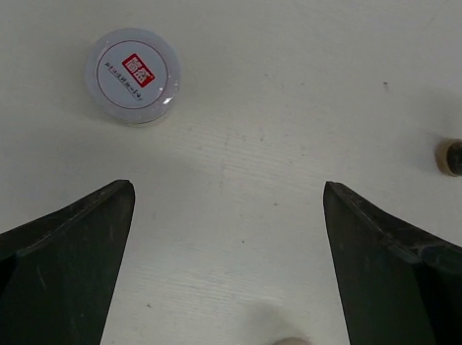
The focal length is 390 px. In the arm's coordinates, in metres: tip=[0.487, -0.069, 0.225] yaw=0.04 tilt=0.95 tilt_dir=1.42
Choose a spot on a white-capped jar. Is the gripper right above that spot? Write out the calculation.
White-capped jar: at (133, 68)
Spot straight below the gripper: (180, 174)
Error right in the image ≈ -0.039 m
Error up in the image ≈ 0.072 m
Image right, in the arm's axes = (cos(yaw), sin(yaw)) = (cos(0.04), sin(0.04)) = (0.999, 0.040)
Image up, in the arm's axes = (-sin(yaw), cos(yaw)) = (-0.040, 0.999)
Move = error right · image right + error up · image up = -0.039 · (0.999, 0.040) + 0.072 · (-0.040, 0.999) = (-0.042, 0.070) m
Target = tip + move = (0.487, -0.069) + (-0.042, 0.070) = (0.445, 0.001) m
Distance to move = √((-0.042)² + 0.070²) = 0.082 m
Lined up (within 0.02 m)? 0.082 ≥ 0.02, so no
